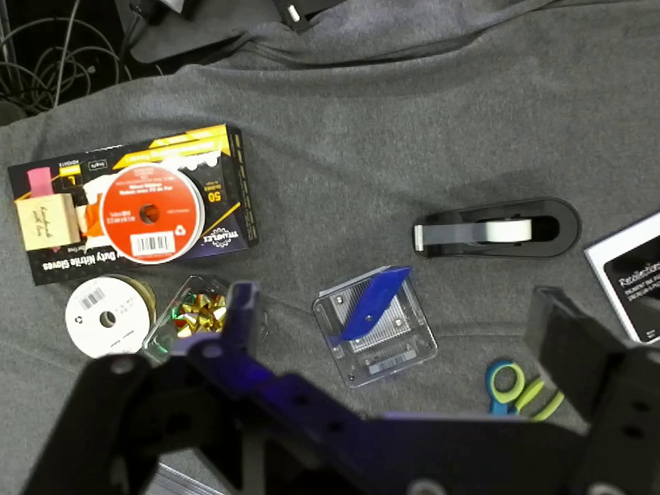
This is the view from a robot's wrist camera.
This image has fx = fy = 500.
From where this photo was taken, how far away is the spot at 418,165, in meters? Around 0.573 meters.
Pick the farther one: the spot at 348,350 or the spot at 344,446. The spot at 348,350.
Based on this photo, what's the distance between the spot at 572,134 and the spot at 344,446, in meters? Around 0.574 meters.
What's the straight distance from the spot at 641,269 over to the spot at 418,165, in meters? Around 0.272 meters.
